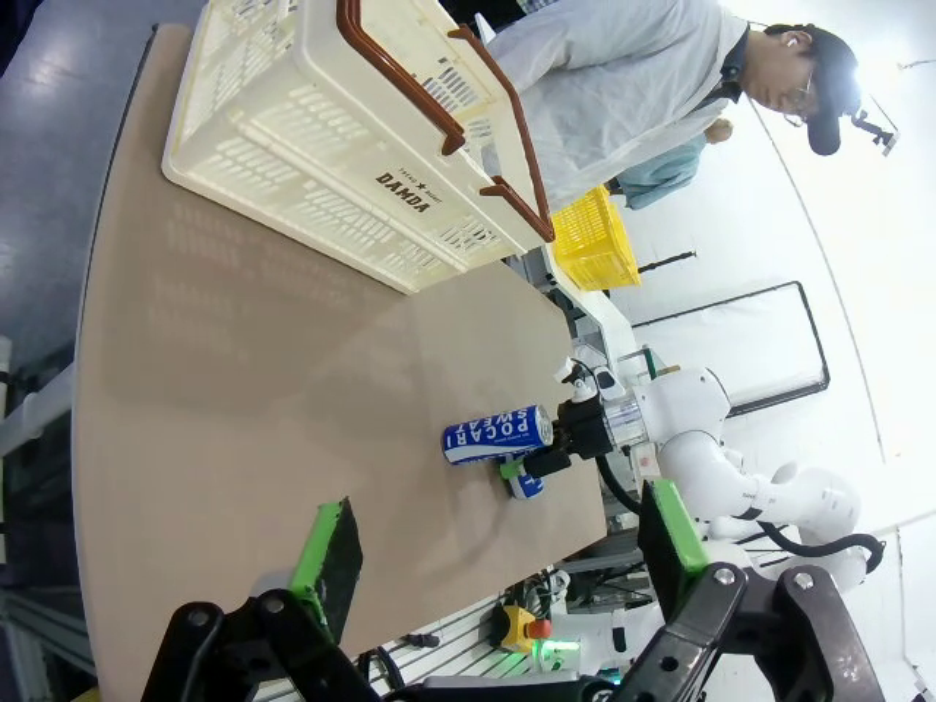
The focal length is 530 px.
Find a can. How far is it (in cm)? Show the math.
Position in the image: (521, 432)
Endpoints: (443, 450), (550, 424)
Size in pixels = sqrt((550 - 443)^2 + (450 - 424)^2) = 110 px
True size: about 13.8 cm
Distance from the camera = focal length * true size / size in pixels = 530 * 13.8 / 110 = 66.5 cm
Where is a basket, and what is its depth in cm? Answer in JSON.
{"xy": [337, 120], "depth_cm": 35.6}
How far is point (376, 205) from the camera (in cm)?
47.4
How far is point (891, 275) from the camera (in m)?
2.827
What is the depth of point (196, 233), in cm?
39.6
